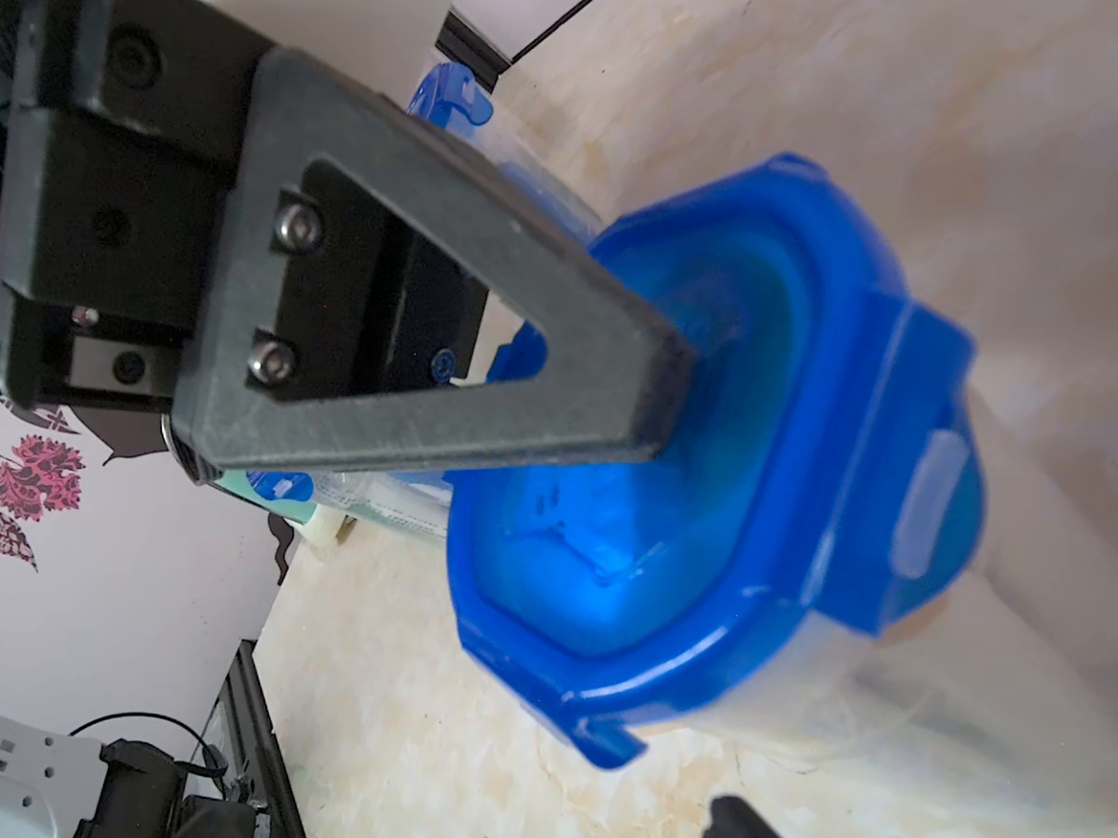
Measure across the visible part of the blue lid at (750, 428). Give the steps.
Real size ≈ 7.8 cm
Edges: (480, 660), (906, 296)
Size in the image = √((906 - 480)² + (660 - 296)²) = 560 px
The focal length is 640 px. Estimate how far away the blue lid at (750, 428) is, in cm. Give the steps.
Depth = focal length × real size / size in the image = 640 × 7.8 / 560 = 8.9 cm
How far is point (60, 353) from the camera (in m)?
0.114
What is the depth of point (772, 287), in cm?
8.4
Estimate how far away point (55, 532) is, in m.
0.706
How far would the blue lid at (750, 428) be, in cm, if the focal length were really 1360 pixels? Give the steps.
Depth = focal length × real size / size in the image = 1360 × 7.8 / 560 = 18.9 cm
